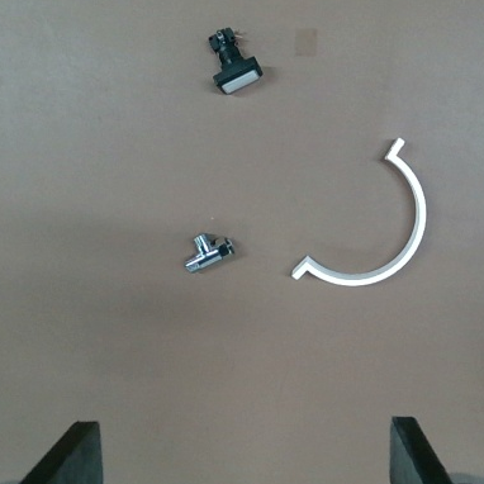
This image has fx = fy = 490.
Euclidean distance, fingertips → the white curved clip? 16.1 inches
